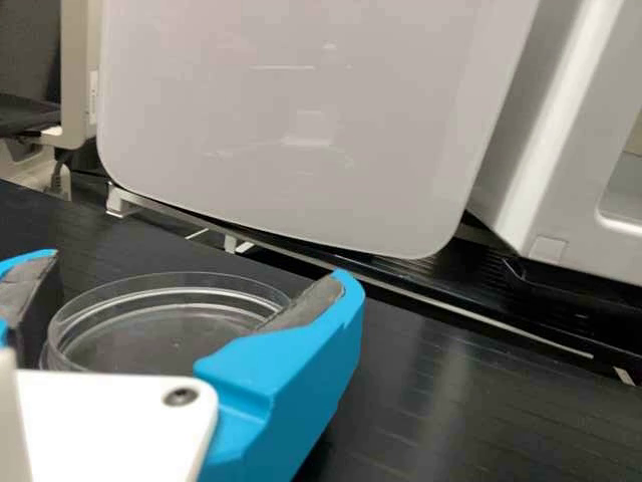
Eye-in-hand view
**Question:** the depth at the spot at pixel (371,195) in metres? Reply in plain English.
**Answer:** Roughly 0.314 m from the viewpoint.

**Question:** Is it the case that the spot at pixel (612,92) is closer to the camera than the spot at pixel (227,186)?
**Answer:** Yes

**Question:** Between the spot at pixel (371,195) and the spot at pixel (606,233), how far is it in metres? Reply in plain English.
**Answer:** Roughly 0.144 m.

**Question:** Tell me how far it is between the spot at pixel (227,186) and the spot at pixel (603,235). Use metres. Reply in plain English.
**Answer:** Just about 0.243 m.

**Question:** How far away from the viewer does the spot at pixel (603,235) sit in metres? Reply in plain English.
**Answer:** I'd say 0.271 m.

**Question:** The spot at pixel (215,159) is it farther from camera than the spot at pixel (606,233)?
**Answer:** Yes

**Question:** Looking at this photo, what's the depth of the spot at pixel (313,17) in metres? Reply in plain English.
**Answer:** It's 0.281 m away.

